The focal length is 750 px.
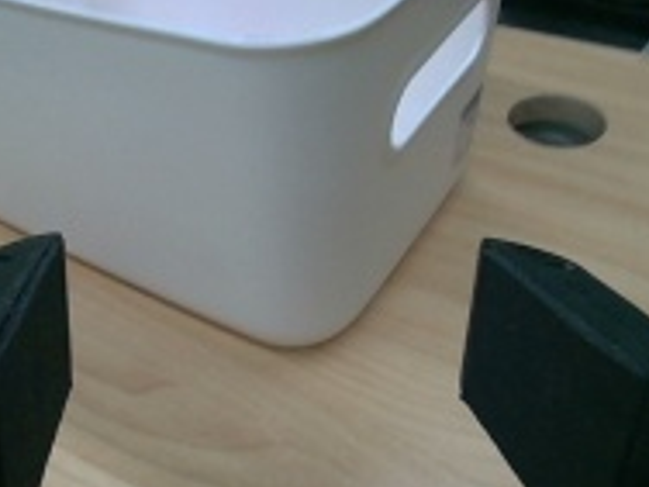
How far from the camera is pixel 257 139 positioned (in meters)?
0.229

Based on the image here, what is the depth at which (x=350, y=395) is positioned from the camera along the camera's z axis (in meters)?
0.300

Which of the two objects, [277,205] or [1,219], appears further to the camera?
[1,219]

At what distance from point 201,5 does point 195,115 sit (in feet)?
0.735

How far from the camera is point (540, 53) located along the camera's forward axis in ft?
1.578

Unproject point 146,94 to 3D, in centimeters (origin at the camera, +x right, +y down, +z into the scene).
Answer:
(-5.7, -4.8, 23.7)

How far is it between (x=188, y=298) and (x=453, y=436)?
0.117 metres

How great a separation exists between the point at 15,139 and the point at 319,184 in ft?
0.460

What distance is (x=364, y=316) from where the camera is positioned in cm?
33.0

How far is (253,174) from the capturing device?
239 millimetres

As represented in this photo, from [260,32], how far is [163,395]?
8.68 inches

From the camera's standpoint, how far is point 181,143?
244 mm

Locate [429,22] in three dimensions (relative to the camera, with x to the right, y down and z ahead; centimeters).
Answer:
(3.2, -7.1, 25.0)

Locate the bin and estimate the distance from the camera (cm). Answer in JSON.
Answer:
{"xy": [167, 143], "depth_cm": 24.8}

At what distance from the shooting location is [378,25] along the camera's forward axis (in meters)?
0.217

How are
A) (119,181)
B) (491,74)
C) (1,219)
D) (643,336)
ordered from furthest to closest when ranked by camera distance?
(491,74)
(1,219)
(119,181)
(643,336)

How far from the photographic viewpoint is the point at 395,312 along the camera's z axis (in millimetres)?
332

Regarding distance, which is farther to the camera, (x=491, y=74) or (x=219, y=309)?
(x=491, y=74)
